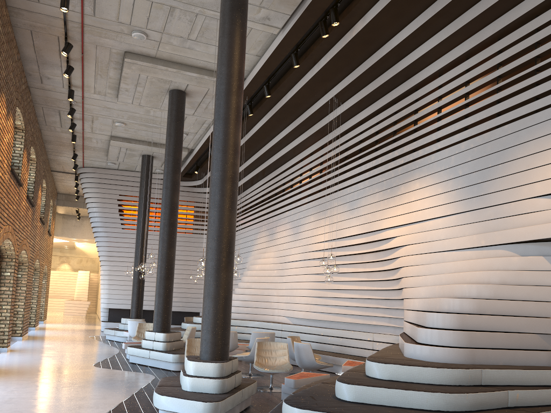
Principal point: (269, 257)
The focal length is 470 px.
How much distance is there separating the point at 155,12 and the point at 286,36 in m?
2.20

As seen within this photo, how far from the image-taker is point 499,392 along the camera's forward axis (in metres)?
4.54

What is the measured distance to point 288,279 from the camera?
12508 millimetres

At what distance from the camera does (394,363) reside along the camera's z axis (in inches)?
188

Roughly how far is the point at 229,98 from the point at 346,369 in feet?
16.9

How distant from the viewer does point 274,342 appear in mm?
8374

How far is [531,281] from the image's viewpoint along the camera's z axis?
218 inches

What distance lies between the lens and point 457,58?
7.12 m

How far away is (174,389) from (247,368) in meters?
4.70

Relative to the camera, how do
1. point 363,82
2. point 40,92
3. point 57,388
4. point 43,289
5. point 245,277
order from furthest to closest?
1. point 43,289
2. point 245,277
3. point 40,92
4. point 363,82
5. point 57,388

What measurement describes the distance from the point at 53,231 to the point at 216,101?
738 inches

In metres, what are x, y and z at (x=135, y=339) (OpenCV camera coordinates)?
(-3.29, 1.99, 11.61)

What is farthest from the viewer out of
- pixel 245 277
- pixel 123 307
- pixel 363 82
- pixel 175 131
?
pixel 123 307

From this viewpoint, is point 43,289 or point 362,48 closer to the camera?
point 362,48

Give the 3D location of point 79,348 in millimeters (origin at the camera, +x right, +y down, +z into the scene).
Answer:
(-4987, 2373, 12447)

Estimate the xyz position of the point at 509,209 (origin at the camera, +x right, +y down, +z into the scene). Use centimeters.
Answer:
(307, -62, 606)

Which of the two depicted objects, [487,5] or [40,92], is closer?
[487,5]

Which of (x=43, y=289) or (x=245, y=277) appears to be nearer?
(x=245, y=277)

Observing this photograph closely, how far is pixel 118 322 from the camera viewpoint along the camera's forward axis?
1806 centimetres

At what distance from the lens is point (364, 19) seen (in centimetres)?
733

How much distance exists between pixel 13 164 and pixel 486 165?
32.8 feet

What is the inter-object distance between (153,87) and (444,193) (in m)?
6.72

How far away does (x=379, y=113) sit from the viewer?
9269 mm
